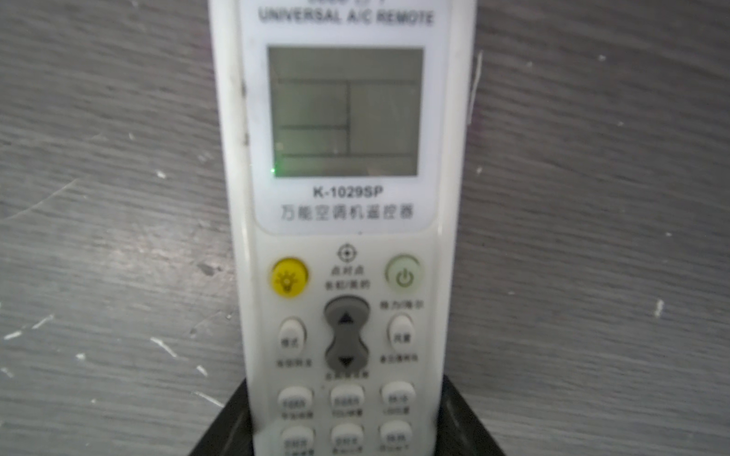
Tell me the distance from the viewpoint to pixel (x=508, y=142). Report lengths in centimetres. 9 centimeters
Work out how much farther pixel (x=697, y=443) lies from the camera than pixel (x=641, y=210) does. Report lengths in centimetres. 3 centimeters
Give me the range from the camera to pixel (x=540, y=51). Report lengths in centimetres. 8 centimeters
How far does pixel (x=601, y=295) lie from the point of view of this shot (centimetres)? 11 centimeters
